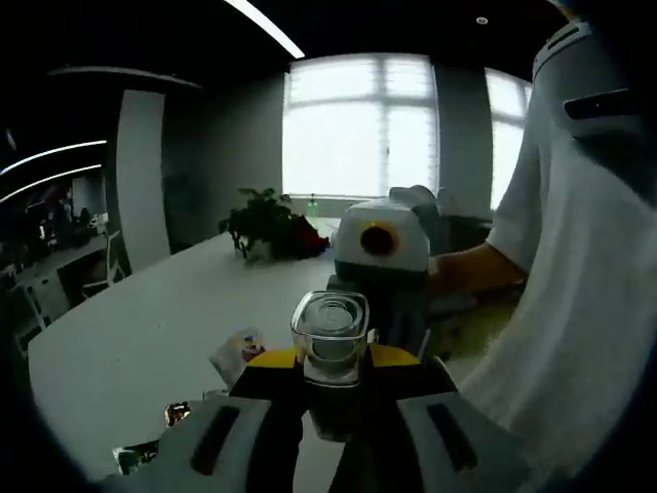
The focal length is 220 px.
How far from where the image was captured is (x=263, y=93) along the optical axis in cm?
216.5

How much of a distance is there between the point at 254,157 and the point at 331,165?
0.994 m

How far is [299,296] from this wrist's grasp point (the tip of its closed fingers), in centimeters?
62.9

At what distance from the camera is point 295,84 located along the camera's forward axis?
2.088m

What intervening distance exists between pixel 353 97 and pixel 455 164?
1.338 m

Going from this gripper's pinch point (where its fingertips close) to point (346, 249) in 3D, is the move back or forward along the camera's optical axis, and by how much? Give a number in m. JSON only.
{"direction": "forward", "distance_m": 0.045}

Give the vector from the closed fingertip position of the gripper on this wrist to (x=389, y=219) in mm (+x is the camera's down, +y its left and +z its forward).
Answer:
(-69, -41, 21)

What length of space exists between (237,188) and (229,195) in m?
0.174

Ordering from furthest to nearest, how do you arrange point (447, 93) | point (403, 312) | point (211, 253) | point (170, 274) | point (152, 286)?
1. point (447, 93)
2. point (211, 253)
3. point (170, 274)
4. point (152, 286)
5. point (403, 312)

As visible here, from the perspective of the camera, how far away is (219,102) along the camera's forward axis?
2289 mm

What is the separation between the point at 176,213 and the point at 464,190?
13.671ft

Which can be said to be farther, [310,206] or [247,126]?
[247,126]

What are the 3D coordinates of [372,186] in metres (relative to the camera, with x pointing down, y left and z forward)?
(-0.658, -0.431, 2.311)

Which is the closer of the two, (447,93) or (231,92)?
(447,93)

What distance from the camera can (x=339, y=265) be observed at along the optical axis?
18.1cm

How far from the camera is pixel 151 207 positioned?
2.064 metres

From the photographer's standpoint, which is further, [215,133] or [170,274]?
[215,133]

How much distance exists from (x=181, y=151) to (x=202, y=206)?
42.09 inches

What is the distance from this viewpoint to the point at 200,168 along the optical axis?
2631 mm

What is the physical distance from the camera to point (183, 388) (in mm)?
312

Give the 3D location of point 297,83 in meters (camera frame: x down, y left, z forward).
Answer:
(-1.974, 0.435, 2.080)

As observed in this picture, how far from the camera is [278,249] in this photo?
1128 millimetres

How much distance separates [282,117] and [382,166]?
1322 mm

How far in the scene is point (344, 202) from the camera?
240.0 centimetres

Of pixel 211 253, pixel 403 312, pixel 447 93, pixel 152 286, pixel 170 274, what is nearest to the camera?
pixel 403 312

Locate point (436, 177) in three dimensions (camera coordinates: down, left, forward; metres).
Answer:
(-0.737, -1.110, 2.055)

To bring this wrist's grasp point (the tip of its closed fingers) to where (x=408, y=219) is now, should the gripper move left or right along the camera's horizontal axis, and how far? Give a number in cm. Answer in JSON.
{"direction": "right", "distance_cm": 5.4}
